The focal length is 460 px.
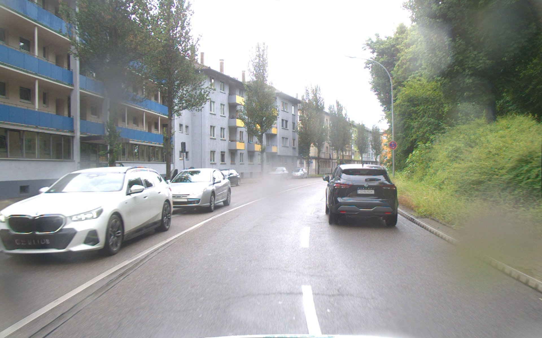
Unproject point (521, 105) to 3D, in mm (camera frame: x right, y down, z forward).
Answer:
(17623, -4181, 32652)

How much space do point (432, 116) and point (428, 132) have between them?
1249 millimetres

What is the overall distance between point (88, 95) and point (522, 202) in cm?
2570

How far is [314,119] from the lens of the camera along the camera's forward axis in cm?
7887

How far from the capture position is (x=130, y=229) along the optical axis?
860 cm

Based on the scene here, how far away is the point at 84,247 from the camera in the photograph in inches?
288

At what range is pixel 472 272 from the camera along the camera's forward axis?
7.12 metres

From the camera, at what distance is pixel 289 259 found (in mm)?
7901

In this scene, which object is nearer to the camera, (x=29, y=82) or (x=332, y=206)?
(x=332, y=206)

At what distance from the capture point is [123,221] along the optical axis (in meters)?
8.24

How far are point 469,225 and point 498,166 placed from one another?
2596 millimetres

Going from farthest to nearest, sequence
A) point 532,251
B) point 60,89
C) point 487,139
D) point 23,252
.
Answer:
point 60,89 → point 487,139 → point 532,251 → point 23,252

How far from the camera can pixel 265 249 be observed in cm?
867

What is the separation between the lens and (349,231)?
11.3 m

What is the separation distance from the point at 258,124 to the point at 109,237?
1722 inches

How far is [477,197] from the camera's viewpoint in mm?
12495

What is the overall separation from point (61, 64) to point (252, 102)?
25.1m

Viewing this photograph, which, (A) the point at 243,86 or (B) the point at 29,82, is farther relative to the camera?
(A) the point at 243,86

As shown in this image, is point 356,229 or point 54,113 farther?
point 54,113

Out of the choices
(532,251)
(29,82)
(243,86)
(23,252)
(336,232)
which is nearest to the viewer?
(23,252)

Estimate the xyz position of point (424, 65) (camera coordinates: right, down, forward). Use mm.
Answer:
(8267, -5342, 25280)

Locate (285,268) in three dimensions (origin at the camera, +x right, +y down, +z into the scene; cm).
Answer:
(16, 154, 716)

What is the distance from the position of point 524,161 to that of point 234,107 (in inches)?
1936
